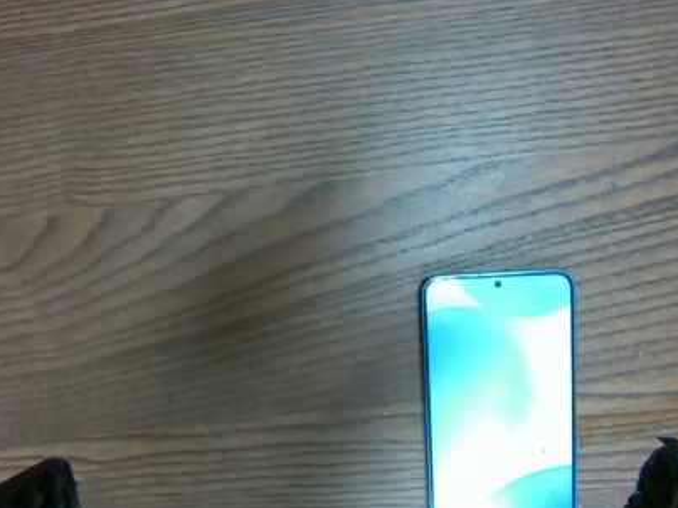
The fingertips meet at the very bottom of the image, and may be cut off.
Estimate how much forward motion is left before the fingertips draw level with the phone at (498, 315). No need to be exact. ~7 inches
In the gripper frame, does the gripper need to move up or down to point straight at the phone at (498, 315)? Down
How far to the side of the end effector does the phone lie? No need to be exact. Right: 3 inches
